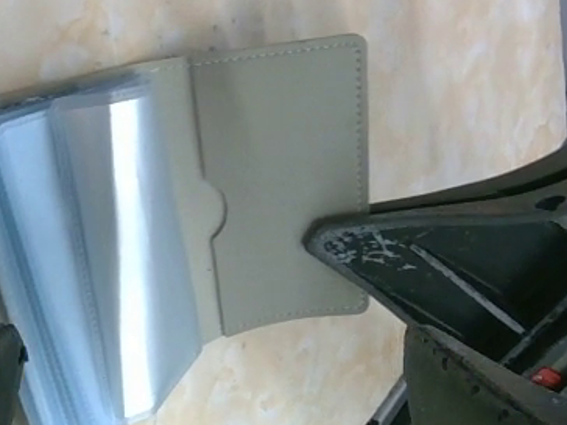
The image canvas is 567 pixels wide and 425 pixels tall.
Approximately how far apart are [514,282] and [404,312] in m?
0.038

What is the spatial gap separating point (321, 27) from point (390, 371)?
188 mm

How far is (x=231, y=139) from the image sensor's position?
22.8cm

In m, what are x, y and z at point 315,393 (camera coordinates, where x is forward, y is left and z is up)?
(0.314, -0.014, -0.085)

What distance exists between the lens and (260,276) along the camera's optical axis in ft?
0.814

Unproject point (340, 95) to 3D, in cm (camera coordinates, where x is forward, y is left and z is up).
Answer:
(23.1, -1.8, 3.9)

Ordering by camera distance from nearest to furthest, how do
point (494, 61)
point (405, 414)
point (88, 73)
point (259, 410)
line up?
point (88, 73) → point (259, 410) → point (405, 414) → point (494, 61)

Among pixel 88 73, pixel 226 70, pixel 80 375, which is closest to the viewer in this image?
pixel 80 375

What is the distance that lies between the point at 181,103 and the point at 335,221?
68 millimetres

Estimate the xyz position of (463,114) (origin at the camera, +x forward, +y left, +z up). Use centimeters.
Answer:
(40.4, -10.2, 5.6)

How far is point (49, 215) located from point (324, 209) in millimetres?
107

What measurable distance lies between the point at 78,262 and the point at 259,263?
8.5 centimetres

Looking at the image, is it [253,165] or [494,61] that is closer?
[253,165]

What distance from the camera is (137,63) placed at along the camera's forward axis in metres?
0.213

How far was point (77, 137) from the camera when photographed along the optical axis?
167 millimetres

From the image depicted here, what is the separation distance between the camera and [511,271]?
9.18 inches

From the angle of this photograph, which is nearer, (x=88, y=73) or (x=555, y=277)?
(x=88, y=73)

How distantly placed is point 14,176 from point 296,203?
0.109 metres

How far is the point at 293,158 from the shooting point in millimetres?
234

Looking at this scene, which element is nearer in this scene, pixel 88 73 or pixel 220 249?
pixel 88 73

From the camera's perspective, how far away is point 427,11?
0.359m

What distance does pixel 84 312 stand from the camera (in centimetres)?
17.7

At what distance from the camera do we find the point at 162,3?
0.720ft
